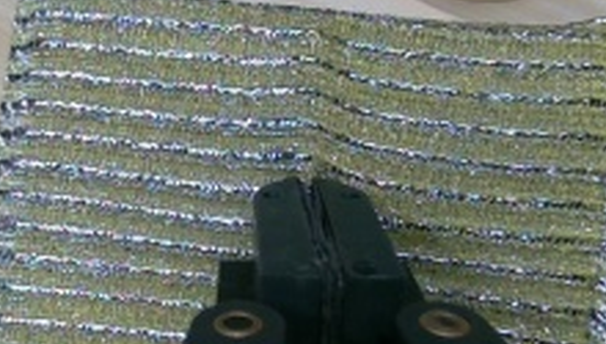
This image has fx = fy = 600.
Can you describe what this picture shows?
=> A dark gripper with its jaws close together is over a yellowish-green cloth with shiny silvery stripes, which lies on a pale surface.
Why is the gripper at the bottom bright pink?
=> It isn't pink; it's dark, nearly black.
What's the camera's distance to the point @ <318, 97> (m)? Digits only.
=> 0.118
Is the spot at <364, 287> in front of the spot at <42, 334>, as seen from the camera? Return a boolean.
=> true
camera to the spot at <326, 334> longer than camera to the spot at <86, 238>? Return a boolean.
=> false
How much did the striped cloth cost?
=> The photo can't tell me its price.
Looking at this photo, what's the depth of the spot at <574, 174> (m)? Digits only.
=> 0.107
